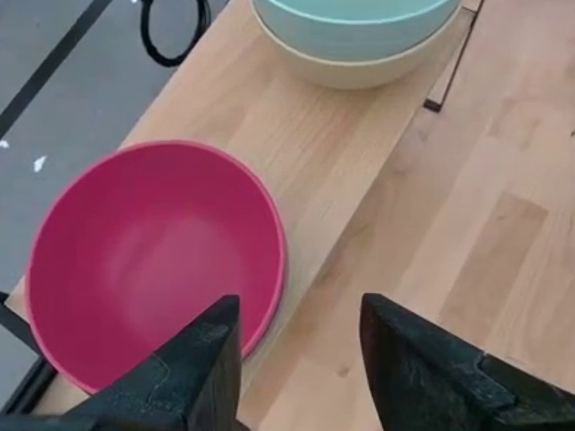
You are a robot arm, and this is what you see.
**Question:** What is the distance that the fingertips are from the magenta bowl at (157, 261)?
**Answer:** approx 21.3 centimeters

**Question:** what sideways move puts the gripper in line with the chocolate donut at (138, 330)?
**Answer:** I don't see a chocolate donut.

